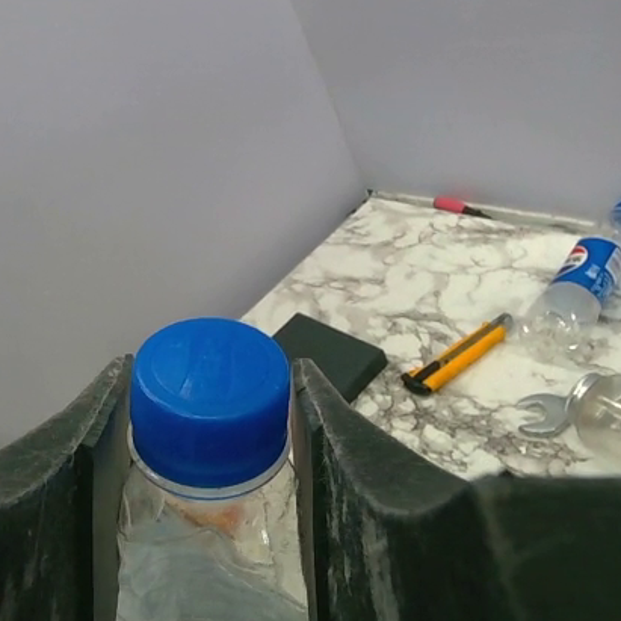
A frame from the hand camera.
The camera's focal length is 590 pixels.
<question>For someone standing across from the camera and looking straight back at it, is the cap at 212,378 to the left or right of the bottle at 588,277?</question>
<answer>right</answer>
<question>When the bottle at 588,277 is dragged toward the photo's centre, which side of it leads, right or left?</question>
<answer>left</answer>
